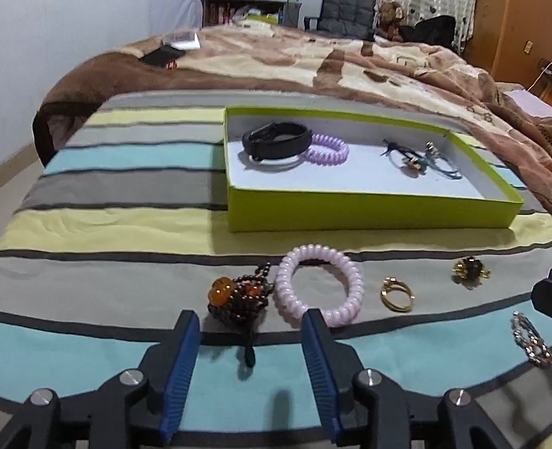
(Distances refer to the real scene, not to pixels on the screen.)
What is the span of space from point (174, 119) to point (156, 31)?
1.95 m

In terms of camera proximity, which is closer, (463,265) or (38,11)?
(463,265)

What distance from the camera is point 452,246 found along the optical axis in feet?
0.72

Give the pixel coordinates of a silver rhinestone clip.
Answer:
[531, 340]

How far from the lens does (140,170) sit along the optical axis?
0.25 metres

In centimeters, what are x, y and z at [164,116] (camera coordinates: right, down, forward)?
(-13.0, -12.9, 33.8)

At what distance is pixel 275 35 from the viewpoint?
1.29 metres

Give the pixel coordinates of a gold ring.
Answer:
(396, 295)

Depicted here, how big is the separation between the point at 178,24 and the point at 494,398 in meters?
2.53

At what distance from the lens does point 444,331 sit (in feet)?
0.52

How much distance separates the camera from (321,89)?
2.244ft

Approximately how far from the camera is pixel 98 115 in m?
0.34

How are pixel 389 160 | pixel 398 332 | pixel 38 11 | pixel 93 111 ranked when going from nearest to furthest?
pixel 398 332
pixel 389 160
pixel 93 111
pixel 38 11

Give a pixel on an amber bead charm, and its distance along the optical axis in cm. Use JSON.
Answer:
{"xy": [238, 295], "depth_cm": 14.1}

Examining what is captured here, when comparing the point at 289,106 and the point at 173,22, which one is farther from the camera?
the point at 173,22

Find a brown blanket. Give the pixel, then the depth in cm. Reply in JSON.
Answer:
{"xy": [354, 72], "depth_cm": 84.3}

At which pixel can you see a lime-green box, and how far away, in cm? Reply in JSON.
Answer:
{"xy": [374, 211], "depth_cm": 20.7}

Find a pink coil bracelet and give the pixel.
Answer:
[318, 285]

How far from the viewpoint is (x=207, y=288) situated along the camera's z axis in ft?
0.55

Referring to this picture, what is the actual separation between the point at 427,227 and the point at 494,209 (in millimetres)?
76

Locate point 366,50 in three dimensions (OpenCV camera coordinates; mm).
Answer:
(404, -751, 1164)

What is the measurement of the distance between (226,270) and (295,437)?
0.330 ft

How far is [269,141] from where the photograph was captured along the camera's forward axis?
25.8 cm
